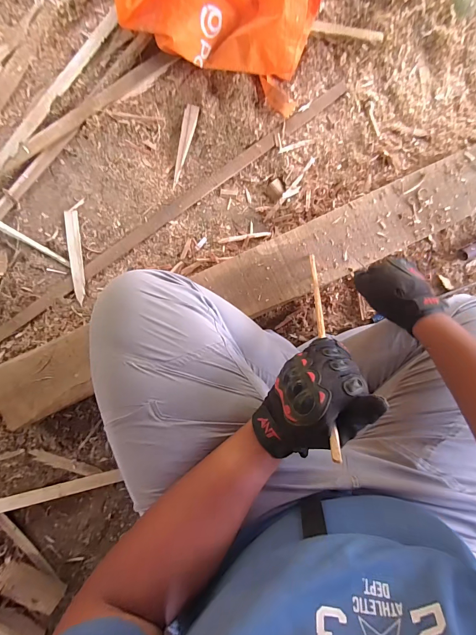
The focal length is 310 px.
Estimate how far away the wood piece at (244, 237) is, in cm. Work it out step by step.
Edge pixels: (217, 241), (271, 233)
Actual size ≈ 11.0 cm
Size in pixels = √((271 − 217)² + (241 − 233)²) = 55 px
Depth = focal length × actual size / size in pixels = 310 × 11.0 / 55 = 62.0 cm
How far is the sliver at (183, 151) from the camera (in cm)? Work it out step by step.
Edge pixels: (193, 104), (173, 190)
Actual size ≈ 17.5 cm
Size in pixels = √((193 − 173)² + (190 − 104)²) = 88 px
Depth = focal length × actual size / size in pixels = 310 × 17.5 / 88 = 61.6 cm
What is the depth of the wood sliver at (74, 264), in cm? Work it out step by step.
Edge pixels: (70, 210), (81, 306)
Actual size ≈ 18.5 cm
Size in pixels = √((81 − 70)² + (306 − 210)²) = 97 px
Depth = focal length × actual size / size in pixels = 310 × 18.5 / 97 = 59.1 cm
